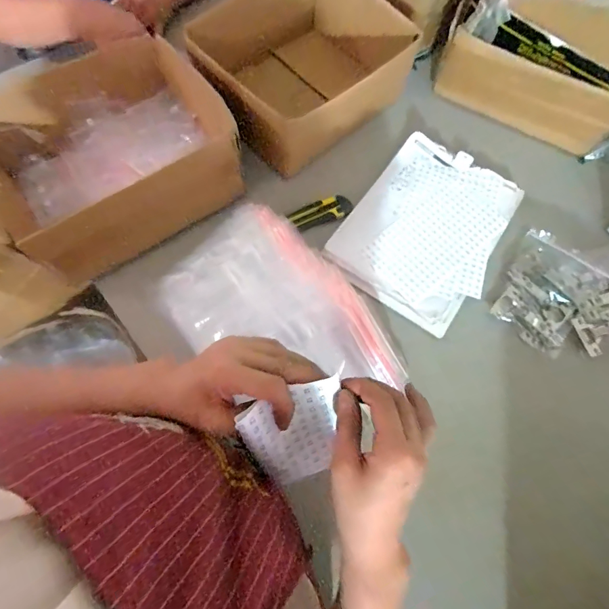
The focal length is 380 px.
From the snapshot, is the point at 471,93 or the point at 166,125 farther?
the point at 471,93

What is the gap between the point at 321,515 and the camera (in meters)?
0.497

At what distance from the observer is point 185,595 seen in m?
0.219

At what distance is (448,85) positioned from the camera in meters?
0.731

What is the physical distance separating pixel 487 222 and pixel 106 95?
0.661 meters

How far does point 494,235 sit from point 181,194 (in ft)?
1.638

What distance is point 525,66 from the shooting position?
25.27 inches

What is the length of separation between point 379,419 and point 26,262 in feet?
2.766

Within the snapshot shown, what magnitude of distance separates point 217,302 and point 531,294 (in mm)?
484

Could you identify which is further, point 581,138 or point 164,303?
point 581,138

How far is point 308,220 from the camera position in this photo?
0.635 metres

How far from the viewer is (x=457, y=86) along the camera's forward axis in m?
0.726

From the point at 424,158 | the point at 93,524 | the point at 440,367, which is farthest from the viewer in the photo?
the point at 424,158

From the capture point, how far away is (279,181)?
68.4 cm

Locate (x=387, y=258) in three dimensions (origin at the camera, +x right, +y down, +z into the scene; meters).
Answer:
(0.132, -0.072, 0.609)

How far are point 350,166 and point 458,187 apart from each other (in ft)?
0.644

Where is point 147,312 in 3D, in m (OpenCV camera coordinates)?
(-0.226, 0.012, 0.556)

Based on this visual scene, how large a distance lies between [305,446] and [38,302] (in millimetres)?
911

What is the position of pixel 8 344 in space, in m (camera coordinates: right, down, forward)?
(-0.767, 0.103, 1.000)

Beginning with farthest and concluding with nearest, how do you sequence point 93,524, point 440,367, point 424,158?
point 424,158
point 440,367
point 93,524

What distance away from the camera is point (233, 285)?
0.554 metres

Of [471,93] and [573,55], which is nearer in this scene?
[573,55]

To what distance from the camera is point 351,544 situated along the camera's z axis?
0.274 meters
